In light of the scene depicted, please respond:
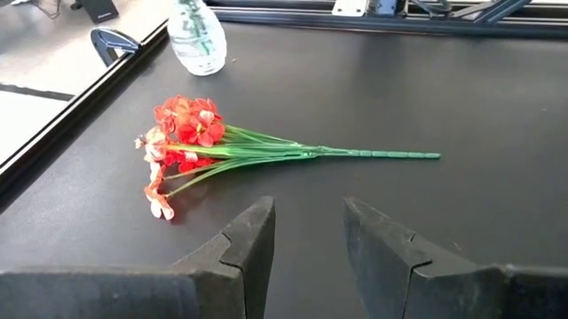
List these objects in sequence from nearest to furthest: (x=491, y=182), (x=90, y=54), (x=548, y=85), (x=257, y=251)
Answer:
(x=257, y=251), (x=491, y=182), (x=548, y=85), (x=90, y=54)

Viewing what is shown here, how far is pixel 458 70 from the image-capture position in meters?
0.372

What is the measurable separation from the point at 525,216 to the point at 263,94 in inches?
11.80

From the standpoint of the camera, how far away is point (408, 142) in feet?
0.988

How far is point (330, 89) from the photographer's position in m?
0.369

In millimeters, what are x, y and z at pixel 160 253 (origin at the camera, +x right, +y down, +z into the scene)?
(-108, 79, 245)

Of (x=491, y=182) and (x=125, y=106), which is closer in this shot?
(x=491, y=182)

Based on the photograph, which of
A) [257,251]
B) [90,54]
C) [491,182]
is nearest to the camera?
[257,251]

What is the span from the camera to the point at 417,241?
2.79 inches

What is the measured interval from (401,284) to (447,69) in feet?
1.287

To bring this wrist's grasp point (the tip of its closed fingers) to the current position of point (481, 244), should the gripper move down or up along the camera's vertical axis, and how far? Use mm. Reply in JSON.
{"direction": "down", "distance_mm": 46}

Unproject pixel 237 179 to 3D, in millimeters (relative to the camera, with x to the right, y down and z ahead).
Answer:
(-49, 17, 289)

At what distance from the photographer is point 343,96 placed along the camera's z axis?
35.9cm

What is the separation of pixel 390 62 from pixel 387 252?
383 millimetres

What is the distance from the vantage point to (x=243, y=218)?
8.3 centimetres

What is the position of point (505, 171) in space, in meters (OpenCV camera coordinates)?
(0.206, 0.009, 0.268)

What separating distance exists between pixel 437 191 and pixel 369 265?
213 mm

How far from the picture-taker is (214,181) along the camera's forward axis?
0.289 meters

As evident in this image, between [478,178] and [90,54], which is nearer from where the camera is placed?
[478,178]

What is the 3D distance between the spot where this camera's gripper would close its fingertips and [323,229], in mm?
143

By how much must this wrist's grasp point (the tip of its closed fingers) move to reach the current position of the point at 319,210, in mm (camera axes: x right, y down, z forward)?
(20, 24, 149)

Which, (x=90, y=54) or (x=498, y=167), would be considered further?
(x=90, y=54)

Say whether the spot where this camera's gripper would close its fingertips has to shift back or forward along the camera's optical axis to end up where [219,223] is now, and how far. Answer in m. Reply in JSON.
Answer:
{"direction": "forward", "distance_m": 0.150}

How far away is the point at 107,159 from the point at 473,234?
372 millimetres

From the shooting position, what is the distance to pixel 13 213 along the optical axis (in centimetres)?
28.7

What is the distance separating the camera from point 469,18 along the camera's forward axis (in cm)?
42.2

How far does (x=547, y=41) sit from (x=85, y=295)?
56.0cm
